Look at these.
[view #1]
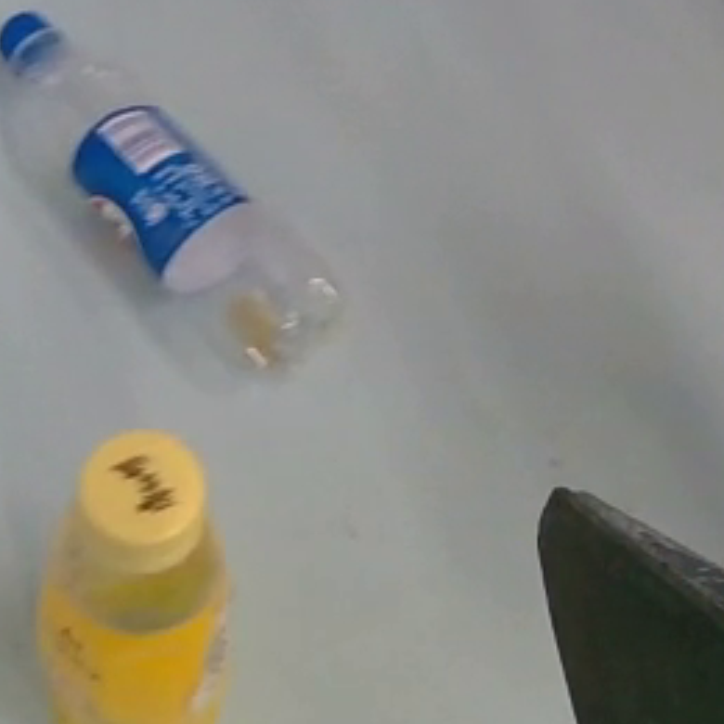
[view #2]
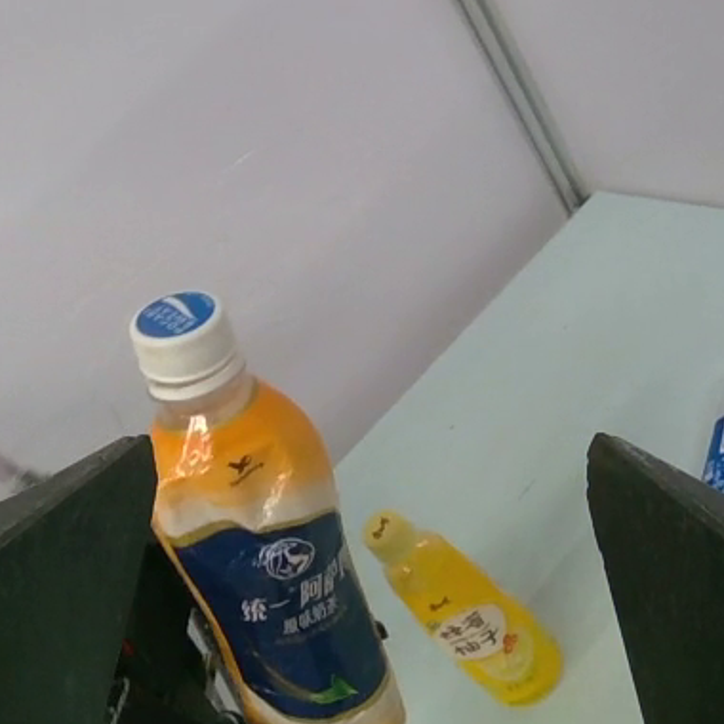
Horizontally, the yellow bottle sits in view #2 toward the right.
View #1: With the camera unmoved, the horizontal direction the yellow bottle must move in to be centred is right.
